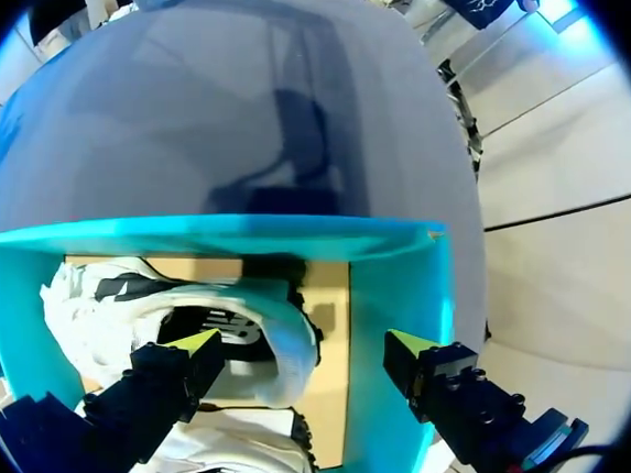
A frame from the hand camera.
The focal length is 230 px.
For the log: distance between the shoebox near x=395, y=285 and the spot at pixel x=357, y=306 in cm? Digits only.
7.4
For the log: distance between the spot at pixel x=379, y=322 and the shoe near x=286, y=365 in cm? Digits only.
9.4
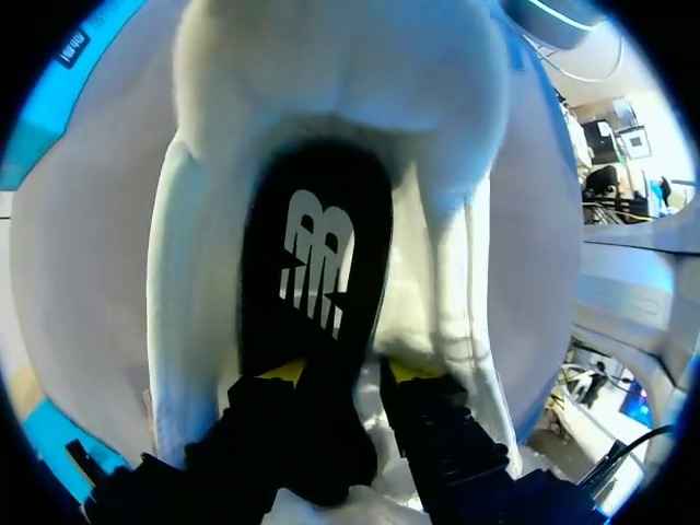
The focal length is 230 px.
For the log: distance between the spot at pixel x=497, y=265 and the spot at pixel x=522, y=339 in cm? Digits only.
9.2
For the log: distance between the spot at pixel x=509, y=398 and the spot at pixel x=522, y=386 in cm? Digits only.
2.3
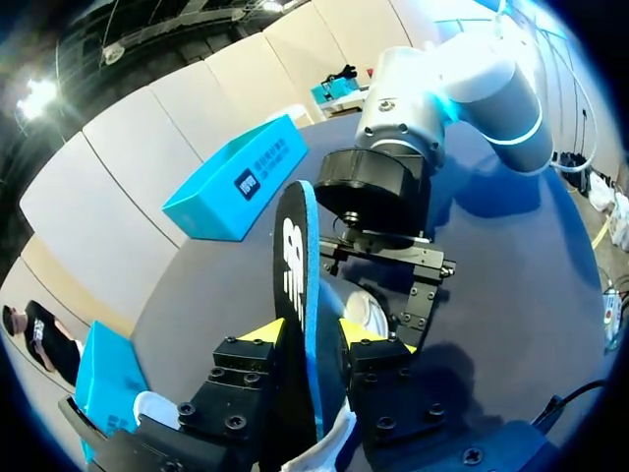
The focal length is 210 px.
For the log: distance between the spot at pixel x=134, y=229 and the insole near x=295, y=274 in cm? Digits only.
181.1
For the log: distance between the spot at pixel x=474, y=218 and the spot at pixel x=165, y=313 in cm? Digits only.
63.3
